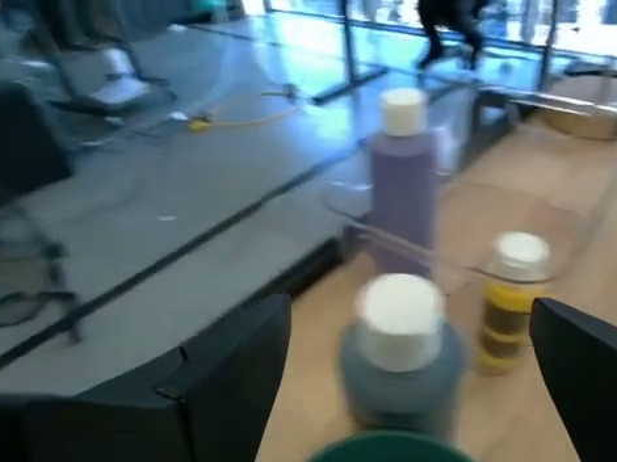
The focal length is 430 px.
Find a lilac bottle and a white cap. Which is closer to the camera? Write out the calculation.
Lilac bottle: pixel (402, 145), depth ≈ 27.2 cm
White cap: pixel (399, 299), depth ≈ 14.5 cm
Compare the depths: 14.5 < 27.2
Closer: white cap
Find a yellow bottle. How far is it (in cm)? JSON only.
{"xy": [521, 250], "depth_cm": 24.6}
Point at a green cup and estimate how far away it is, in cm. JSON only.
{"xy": [380, 452], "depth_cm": 15.1}
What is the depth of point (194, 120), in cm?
270.9
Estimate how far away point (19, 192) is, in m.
2.143
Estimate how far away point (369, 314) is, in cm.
14.1
